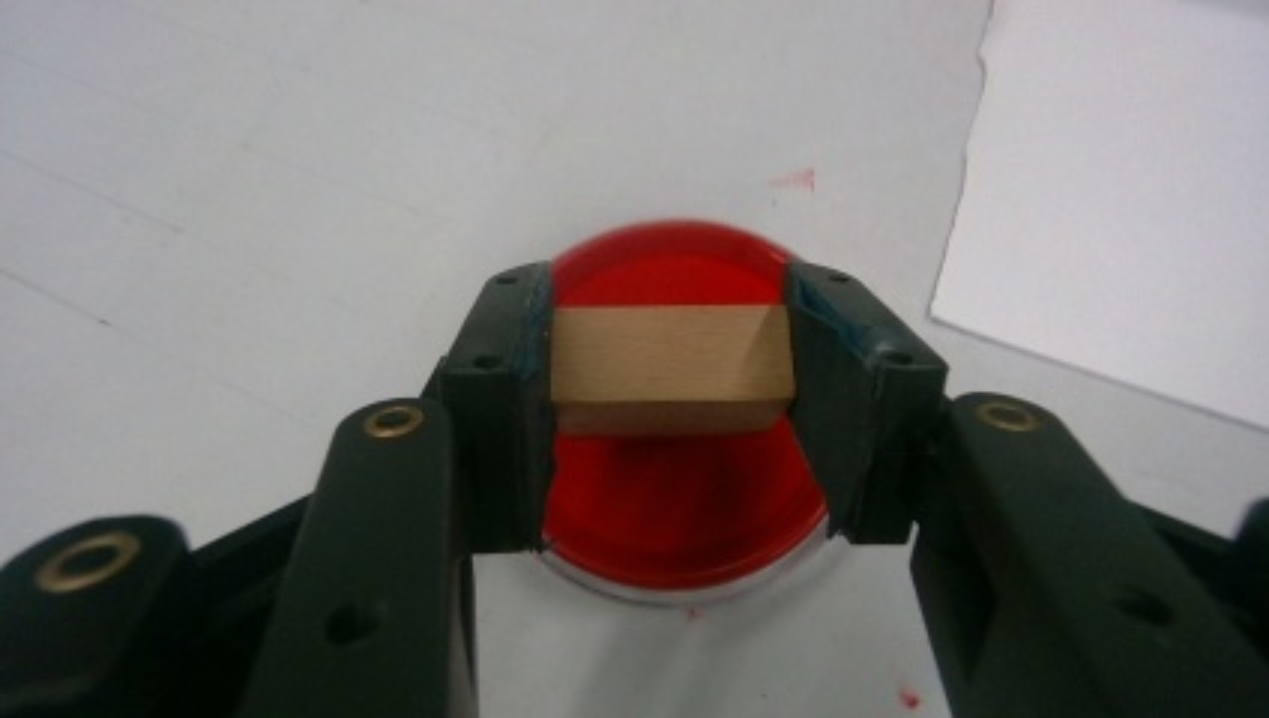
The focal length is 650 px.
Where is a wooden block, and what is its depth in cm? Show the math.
Location: (662, 369)
Edges: (673, 306), (673, 432)
Span in the image = 432 - 306 = 126 px
Real span ~ 2.0 cm
Distance = focal length * real span / span in the image = 650 * 2.0 / 126 = 10.3 cm
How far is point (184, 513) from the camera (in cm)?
14.6
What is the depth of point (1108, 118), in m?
0.155
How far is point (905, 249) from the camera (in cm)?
14.9
